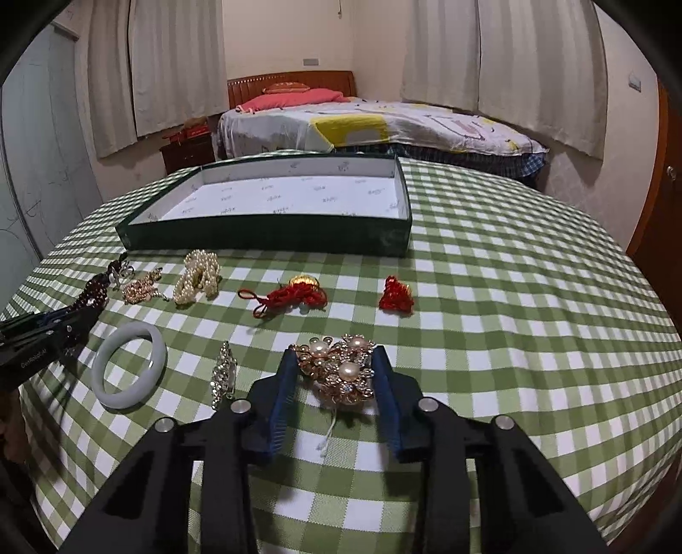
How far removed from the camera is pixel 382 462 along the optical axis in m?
0.10

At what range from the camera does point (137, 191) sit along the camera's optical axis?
1.588 feet

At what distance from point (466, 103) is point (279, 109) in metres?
1.36

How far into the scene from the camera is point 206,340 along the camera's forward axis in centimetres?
15.4

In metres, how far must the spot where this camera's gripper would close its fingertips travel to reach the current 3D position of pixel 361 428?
0.04

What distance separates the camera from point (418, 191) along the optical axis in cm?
31.9

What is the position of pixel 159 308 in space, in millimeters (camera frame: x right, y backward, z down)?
(-139, -177, 13)

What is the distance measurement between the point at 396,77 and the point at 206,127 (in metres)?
1.77

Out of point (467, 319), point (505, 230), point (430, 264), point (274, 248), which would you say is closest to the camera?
point (467, 319)

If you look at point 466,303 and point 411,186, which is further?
point 411,186

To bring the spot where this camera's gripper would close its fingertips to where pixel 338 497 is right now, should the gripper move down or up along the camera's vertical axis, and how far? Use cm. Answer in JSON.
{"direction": "down", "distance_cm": 5.0}

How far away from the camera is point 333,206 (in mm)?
281

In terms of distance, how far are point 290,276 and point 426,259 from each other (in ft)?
0.37

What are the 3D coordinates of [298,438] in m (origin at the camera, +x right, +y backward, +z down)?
(-0.016, -0.108, 0.068)

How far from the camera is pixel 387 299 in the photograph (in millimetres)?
166

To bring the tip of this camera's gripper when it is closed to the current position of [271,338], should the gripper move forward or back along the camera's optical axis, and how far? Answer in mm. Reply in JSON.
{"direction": "forward", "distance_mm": 25}

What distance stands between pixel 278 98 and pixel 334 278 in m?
2.26

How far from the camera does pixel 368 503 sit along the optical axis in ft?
0.27

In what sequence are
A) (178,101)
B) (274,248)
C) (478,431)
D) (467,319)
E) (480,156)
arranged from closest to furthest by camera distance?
(478,431) < (467,319) < (274,248) < (480,156) < (178,101)

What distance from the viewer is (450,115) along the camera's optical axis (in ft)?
3.45

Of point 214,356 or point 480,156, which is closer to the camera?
point 214,356

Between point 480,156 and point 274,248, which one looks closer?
point 274,248

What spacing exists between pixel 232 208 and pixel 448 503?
339mm

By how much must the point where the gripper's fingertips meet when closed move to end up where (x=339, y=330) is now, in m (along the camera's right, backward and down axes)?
(0.003, -0.028, -0.013)

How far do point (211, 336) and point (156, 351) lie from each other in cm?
4.0

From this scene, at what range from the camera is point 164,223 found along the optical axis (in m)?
0.21

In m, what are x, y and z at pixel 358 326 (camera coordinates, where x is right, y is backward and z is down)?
(0.016, -0.158, 0.021)
